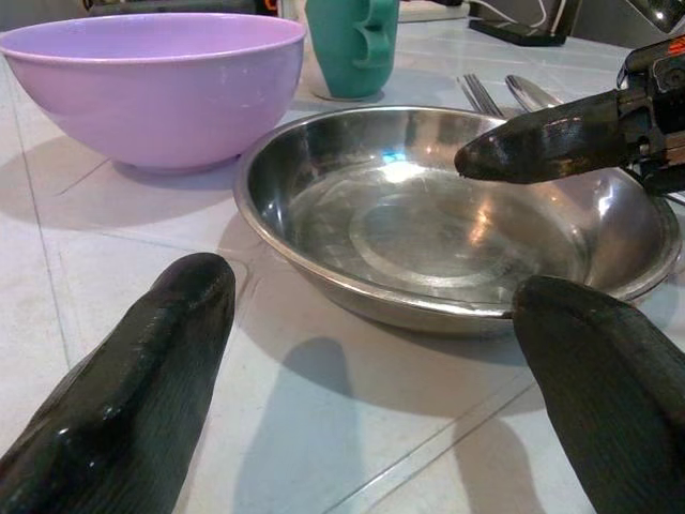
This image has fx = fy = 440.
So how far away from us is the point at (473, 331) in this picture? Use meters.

0.126 m

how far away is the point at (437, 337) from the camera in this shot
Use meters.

0.139 m

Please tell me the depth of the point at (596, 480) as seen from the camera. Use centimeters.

7.1 cm

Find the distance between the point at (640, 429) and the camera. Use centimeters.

6.1 cm

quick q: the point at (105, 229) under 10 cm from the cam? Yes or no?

no

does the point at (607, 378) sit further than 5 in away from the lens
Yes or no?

no

